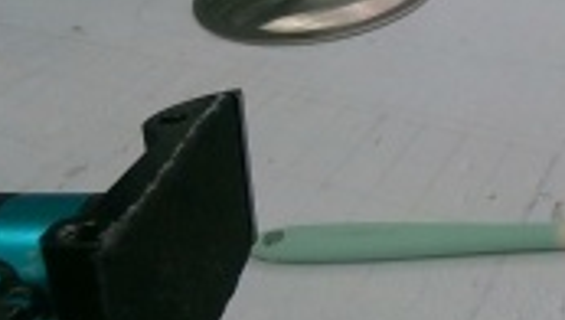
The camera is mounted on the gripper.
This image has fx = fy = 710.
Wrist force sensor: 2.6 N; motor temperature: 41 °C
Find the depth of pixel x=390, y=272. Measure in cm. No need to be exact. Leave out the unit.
24
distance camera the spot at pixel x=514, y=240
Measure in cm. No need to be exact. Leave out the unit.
23
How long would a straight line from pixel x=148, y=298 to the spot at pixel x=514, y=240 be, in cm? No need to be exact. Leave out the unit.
18
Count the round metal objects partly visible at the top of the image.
There is one round metal object at the top.
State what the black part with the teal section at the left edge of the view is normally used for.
Gripping and holding objects.
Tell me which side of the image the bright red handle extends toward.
The handle is pale green, not red, and it extends toward the right side.
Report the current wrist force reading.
2.6 N
